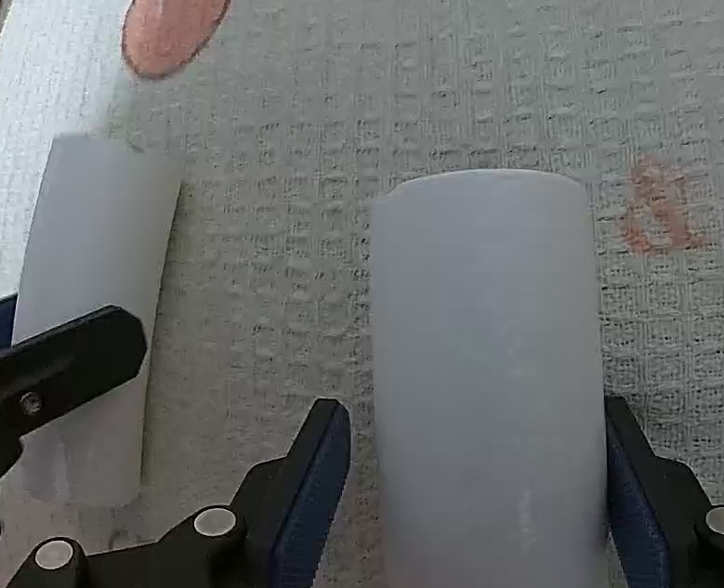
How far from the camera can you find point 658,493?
0.261ft

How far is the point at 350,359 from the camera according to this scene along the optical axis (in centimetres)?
14.2

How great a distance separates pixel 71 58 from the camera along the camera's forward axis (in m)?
0.21

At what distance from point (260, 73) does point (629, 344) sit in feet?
0.41

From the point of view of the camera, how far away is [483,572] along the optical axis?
90 mm

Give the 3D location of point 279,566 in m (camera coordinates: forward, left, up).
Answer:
(0.077, 0.013, -0.039)

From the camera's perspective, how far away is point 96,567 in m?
0.08

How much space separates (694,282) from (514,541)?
0.222ft

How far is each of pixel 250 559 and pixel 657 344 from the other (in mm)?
92

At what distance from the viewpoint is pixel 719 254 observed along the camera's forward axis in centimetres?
10.7

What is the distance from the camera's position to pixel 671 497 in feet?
0.26

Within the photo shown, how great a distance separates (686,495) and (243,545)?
70 mm

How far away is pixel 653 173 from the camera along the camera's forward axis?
4.51 inches

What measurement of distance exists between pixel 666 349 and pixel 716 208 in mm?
34

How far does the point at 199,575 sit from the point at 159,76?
165 mm

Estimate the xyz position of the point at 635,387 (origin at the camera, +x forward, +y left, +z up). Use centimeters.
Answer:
(11.4, -5.9, -2.1)

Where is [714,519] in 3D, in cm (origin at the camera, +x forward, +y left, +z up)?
(6.8, -5.0, -3.5)

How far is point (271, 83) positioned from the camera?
159 mm
